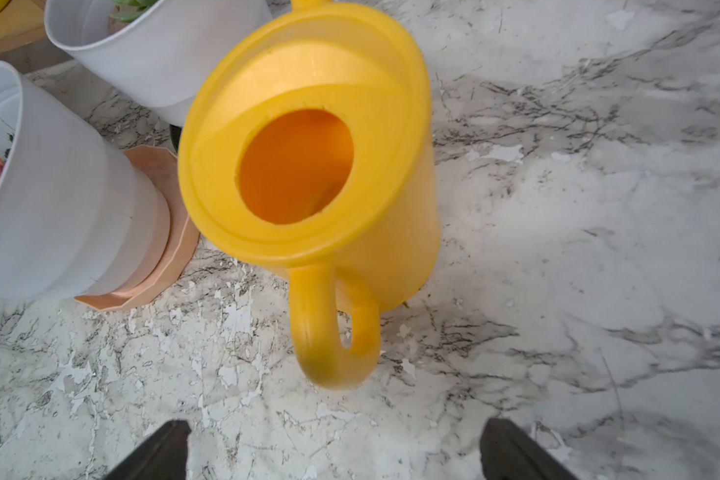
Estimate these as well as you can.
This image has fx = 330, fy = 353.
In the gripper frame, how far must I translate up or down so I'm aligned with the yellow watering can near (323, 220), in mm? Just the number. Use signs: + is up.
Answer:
52
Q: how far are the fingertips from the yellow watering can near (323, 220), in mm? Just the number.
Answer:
61
